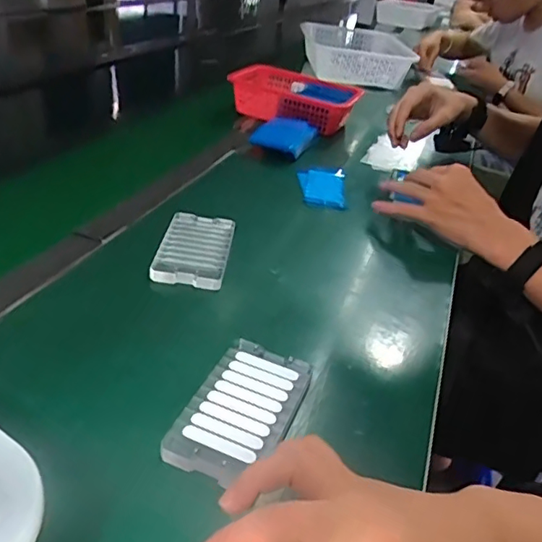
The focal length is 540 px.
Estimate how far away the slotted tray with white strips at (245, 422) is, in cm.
37.6
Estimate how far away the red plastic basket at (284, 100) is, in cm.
98.9
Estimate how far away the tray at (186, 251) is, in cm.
54.9
